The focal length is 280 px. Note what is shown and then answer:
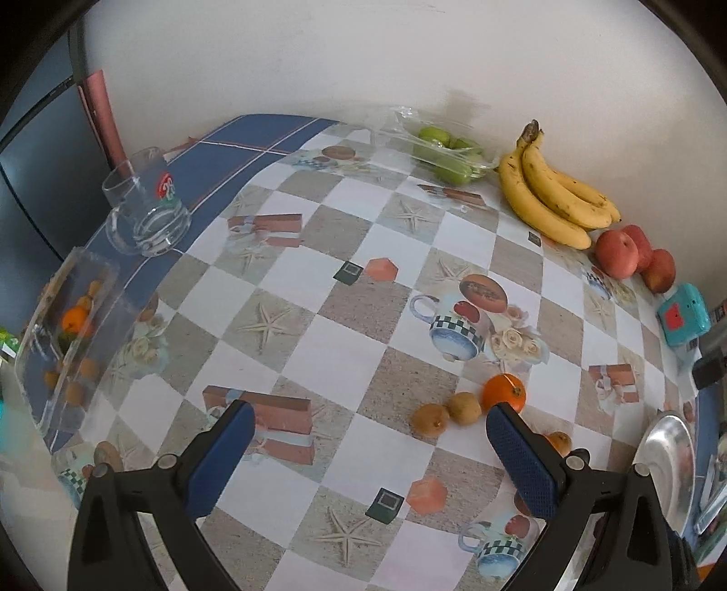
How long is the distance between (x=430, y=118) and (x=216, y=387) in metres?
0.479

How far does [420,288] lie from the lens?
0.258 m

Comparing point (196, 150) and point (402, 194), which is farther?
point (196, 150)

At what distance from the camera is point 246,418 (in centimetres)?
9.7

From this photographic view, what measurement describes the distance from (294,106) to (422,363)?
0.551m

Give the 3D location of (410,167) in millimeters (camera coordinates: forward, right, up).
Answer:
(361, 61, 223)

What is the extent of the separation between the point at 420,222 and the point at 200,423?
29.5 centimetres

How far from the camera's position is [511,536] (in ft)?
0.503

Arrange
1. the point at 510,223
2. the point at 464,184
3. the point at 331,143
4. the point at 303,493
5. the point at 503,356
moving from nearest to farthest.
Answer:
the point at 303,493 < the point at 503,356 < the point at 510,223 < the point at 464,184 < the point at 331,143

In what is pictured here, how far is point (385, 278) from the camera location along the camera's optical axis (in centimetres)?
26.0

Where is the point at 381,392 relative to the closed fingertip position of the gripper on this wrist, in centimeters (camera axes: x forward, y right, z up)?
(8.1, 1.0, -2.1)

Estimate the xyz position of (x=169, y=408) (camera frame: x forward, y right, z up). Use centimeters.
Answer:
(18.8, -17.1, -7.7)

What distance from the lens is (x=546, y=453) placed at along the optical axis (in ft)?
0.225

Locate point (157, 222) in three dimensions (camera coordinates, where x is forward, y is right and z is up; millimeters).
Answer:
(244, -247, 114)

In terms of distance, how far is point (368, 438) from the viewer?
193 millimetres

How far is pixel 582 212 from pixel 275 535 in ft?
1.559

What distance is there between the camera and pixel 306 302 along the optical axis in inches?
9.61

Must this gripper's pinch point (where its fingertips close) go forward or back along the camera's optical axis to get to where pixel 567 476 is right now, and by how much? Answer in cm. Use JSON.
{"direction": "back", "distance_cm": 7.4}

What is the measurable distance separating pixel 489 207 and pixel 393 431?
30.4 centimetres

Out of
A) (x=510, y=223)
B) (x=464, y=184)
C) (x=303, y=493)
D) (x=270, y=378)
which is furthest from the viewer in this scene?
(x=464, y=184)

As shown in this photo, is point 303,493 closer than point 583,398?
Yes

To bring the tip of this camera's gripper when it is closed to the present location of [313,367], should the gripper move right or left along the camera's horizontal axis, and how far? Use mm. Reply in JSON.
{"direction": "left", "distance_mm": 43}

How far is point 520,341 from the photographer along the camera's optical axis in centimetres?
23.8

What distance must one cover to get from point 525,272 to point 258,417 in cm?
30.1

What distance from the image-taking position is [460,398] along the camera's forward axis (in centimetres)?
19.3

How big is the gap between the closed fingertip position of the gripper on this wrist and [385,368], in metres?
0.092

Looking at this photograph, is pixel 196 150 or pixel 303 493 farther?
pixel 196 150
